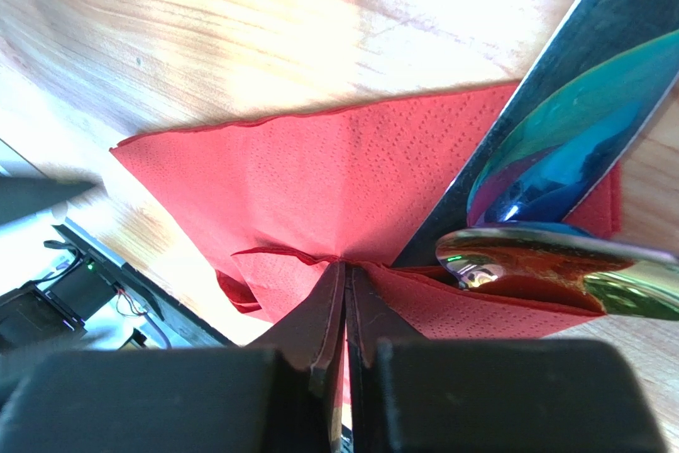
Query: answer left or right: which way must the flat blade seen at x=565, y=123 move to be horizontally centred in the image?
Result: Left.
Query: To get to the flat blade seen at x=565, y=123, does the spoon bowl seen at x=556, y=259 need to travel up or down in the frame?
Result: Up.
Query: Quick check: is the gripper on the right side of the spoon bowl seen at x=556, y=259? (yes/no)
Result: No.
